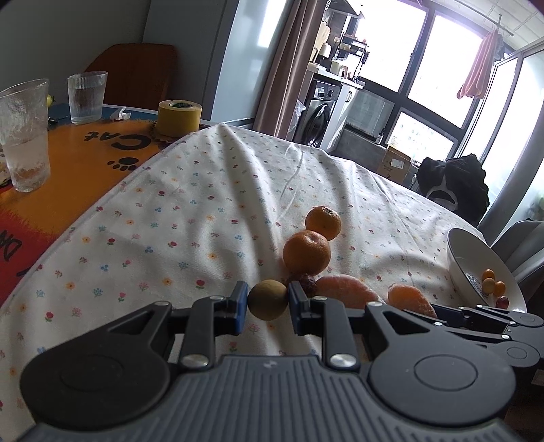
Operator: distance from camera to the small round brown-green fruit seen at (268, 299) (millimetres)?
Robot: around 133 millimetres
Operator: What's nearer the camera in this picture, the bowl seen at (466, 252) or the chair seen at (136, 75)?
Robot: the bowl
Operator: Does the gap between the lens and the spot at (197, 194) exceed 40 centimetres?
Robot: no
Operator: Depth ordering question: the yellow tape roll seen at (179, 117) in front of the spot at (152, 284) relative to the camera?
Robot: no
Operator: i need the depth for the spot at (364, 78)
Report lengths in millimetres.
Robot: around 2319 millimetres
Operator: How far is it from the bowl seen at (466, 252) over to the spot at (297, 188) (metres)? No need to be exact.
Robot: around 0.31 metres
